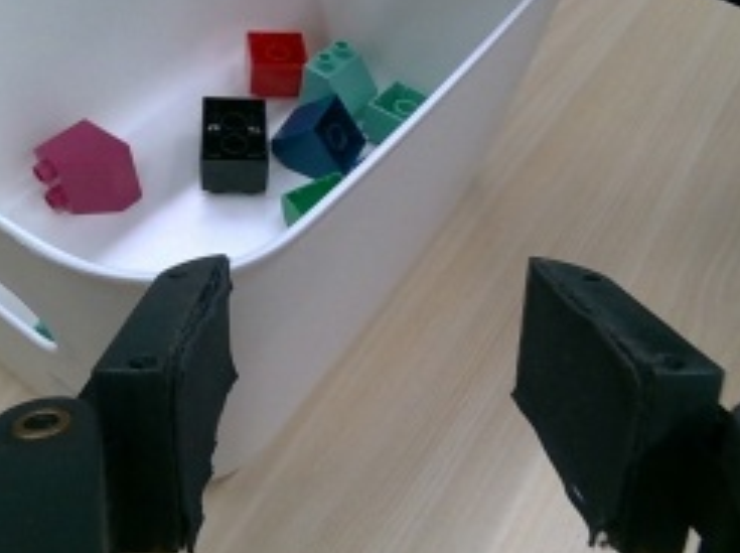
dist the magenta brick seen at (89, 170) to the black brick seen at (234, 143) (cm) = 7
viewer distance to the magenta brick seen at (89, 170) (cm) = 29
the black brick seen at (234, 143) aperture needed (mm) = 32
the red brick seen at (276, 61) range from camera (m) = 0.35
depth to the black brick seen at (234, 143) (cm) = 32
